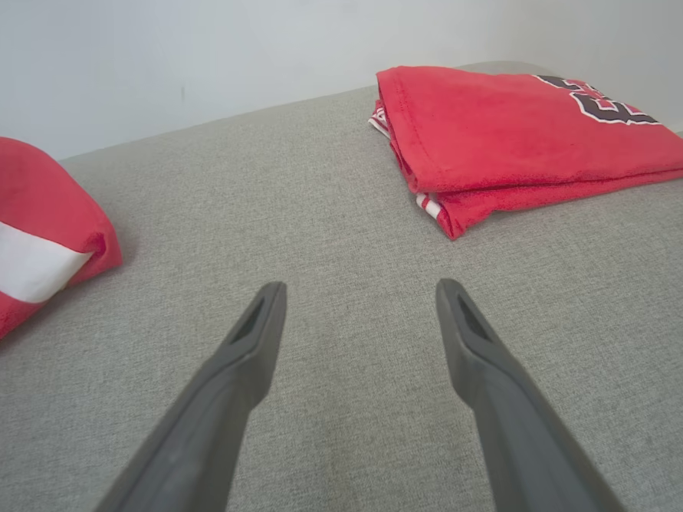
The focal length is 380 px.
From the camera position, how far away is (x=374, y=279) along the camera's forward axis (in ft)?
0.72

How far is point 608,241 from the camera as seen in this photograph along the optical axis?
0.698 ft

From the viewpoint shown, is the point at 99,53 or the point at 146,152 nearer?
the point at 146,152

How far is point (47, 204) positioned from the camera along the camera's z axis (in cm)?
25.3

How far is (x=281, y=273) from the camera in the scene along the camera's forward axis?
0.769ft

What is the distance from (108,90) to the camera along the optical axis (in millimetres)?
593

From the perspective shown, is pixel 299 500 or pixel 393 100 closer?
pixel 299 500

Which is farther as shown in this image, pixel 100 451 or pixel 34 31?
pixel 34 31

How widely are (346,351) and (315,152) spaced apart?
0.20 m

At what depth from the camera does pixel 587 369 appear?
0.17 m

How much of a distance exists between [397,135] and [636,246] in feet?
0.57

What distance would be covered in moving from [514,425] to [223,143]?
379 millimetres

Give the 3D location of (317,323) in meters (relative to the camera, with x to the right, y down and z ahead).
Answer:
(-0.013, 0.037, 0.206)

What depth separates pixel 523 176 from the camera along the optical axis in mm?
230

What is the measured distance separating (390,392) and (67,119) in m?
0.68

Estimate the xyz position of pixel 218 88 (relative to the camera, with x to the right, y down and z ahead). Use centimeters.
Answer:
(-18.9, -25.8, 60.9)

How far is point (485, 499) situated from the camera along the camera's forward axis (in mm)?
139
